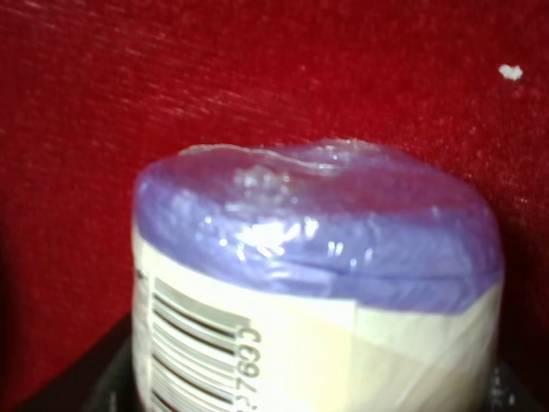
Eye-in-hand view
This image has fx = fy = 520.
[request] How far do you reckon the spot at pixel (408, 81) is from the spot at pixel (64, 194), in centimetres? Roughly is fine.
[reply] 9 cm
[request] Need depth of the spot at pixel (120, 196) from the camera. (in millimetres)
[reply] 135 mm
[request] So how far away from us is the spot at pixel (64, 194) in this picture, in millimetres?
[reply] 137 mm
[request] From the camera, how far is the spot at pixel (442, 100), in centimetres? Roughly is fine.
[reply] 12 cm
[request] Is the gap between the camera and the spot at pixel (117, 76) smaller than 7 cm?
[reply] no
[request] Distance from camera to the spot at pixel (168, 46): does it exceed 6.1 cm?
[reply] yes
